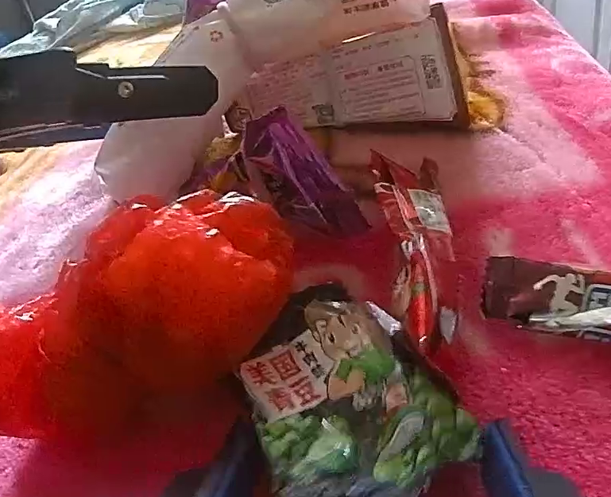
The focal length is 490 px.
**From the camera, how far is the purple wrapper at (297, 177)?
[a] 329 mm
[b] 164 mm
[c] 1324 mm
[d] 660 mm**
[b]

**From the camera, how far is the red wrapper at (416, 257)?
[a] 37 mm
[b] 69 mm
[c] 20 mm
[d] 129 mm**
[d]

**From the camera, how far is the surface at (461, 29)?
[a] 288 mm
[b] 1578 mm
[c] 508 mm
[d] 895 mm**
[a]

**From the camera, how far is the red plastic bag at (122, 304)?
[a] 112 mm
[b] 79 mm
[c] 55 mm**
[a]

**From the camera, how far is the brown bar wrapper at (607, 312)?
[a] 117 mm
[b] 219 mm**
[a]

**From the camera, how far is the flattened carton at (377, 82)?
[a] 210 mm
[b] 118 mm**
[a]

